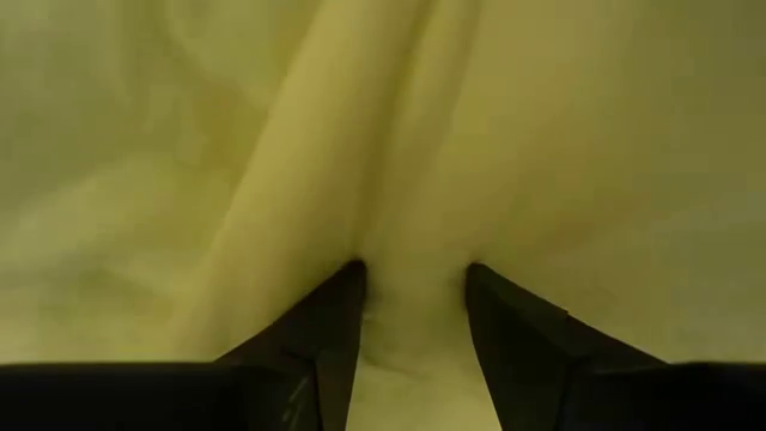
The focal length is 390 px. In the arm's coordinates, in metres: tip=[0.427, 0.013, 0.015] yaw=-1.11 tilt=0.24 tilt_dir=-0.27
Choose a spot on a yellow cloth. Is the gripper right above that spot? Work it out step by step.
Yellow cloth: pixel (413, 256)
Going straight down, the gripper lands at: (418, 282)
Offset right in the picture ~ -0.002 m
Offset up in the picture ~ 0.008 m
Picture right, in the arm's axes = (cos(yaw), sin(yaw)) = (cos(-1.11), sin(-1.11)) = (0.445, -0.896)
Picture up, in the arm's axes = (-sin(yaw), cos(yaw)) = (0.896, 0.445)
Move = offset right * picture right + offset up * picture up = -0.002 * (0.445, -0.896) + 0.008 * (0.896, 0.445) = (0.006, 0.005) m
Target = tip + move = (0.427, 0.013) + (0.006, 0.005) = (0.433, 0.018) m
Length of the move = sqrt(0.006**2 + 0.005**2) = 0.008 m
Lined up (within 0.02 m)? 0.008 < 0.02, so yes
